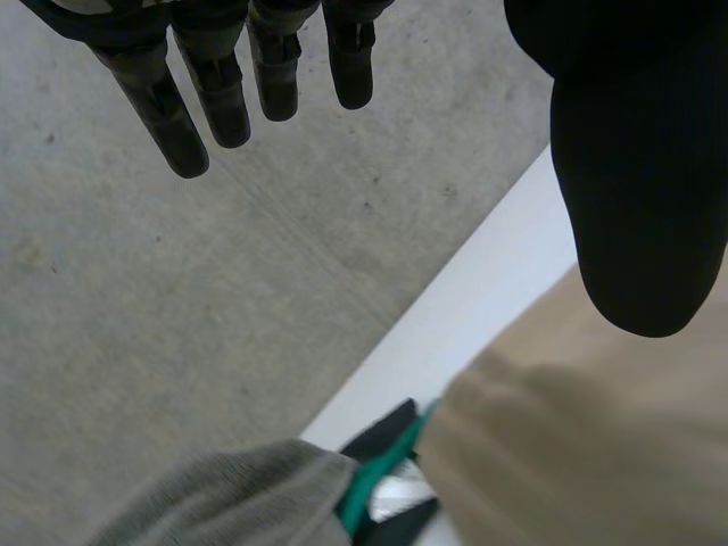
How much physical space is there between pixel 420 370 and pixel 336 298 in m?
0.203

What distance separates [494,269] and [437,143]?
0.262 m

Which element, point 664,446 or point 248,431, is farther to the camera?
point 248,431

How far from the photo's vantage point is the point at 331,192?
2.109 feet

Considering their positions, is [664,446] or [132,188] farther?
[132,188]

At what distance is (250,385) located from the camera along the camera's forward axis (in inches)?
23.73

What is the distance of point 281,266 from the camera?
2.032ft

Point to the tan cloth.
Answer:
[568, 445]

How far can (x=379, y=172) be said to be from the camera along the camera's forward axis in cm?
66.5

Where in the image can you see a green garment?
(361, 490)

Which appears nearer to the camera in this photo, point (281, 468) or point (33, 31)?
point (281, 468)

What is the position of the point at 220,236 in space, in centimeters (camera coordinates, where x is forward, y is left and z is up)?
(59.6, 19.4, 5.5)

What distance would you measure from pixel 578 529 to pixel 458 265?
446 millimetres

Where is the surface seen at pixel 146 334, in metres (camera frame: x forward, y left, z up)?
(0.566, 0.279, -0.074)

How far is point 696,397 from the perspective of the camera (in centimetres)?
22.0

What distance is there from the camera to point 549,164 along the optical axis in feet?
2.190

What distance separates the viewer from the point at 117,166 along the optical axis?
0.562m

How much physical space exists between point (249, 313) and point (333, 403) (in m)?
0.168

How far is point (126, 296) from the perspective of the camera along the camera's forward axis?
561 millimetres

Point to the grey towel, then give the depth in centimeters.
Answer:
(228, 501), 29.6 centimeters
